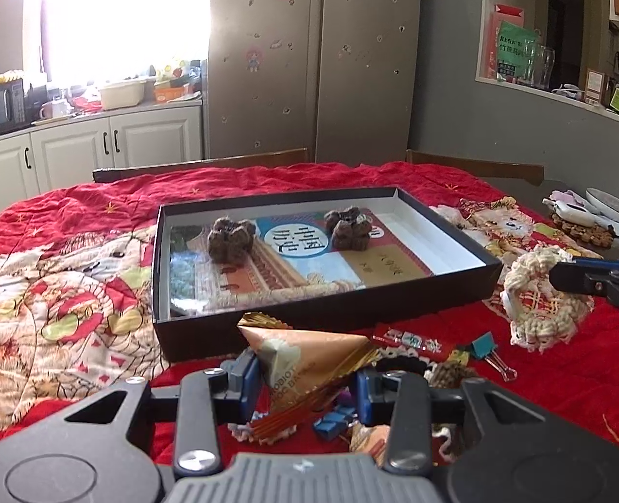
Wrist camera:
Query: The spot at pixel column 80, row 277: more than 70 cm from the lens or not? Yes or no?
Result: No
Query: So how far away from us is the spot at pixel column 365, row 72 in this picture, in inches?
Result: The spot at pixel column 365, row 72 sits about 55.3 in away.
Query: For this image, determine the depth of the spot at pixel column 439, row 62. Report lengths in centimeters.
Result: I'd estimate 139.8 cm.
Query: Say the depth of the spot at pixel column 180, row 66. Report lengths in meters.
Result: Estimated at 1.625 m.
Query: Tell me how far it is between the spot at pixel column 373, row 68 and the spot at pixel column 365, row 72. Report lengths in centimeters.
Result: Roughly 4.5 cm in a straight line.
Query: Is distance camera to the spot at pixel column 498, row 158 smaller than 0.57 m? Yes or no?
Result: No
